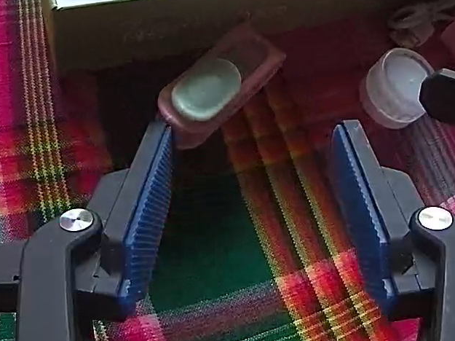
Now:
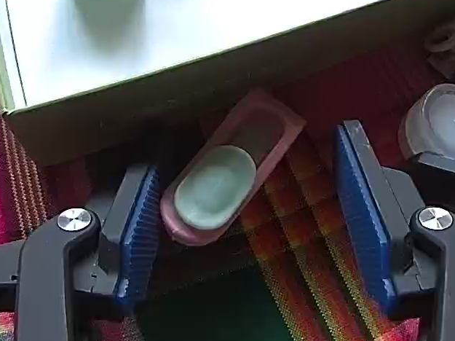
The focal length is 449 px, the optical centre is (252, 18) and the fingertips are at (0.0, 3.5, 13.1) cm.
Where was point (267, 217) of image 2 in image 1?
[245, 134]
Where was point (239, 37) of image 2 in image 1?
out of view
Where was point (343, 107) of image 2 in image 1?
[316, 60]
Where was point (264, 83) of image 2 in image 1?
[254, 24]
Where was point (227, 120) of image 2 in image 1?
[220, 42]
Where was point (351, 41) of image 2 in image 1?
[330, 2]
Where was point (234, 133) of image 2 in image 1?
[226, 51]
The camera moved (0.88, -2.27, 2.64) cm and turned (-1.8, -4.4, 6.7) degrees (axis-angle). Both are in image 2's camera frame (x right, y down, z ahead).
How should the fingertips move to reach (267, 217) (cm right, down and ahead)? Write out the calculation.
Same point in image 1: (245, 134)
Lens distortion: too large to triangulate
Depth ≈ 11.8 cm
Right of the camera ≈ 0.4 cm
Down from the camera ≈ 5.6 cm
Offset = (right, down, depth) − fingertips = (0.4, 5.6, 11.8) − (0.0, 3.5, 13.1) = (0.4, 2.1, -1.3) cm
If I closed now, would that point be between the fingertips? maybe
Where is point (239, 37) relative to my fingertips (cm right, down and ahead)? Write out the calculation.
Same point in image 1: out of view, so can't triangulate
Depth ≈ 15.3 cm
Right of the camera = (x − centre x) × depth / focal length = (239 − 252) × 15.3 / 449 = -0.4 cm
Down from the camera = (y − centre y) × depth / focal length = (37 − 18) × 15.3 / 449 = 0.6 cm
Offset = (right, down, depth) − fingertips = (-0.4, 0.6, 15.3) − (0.0, 3.5, 13.1) = (-0.4, -2.9, 2.2) cm
If I closed now, would that point be between the fingertips? no
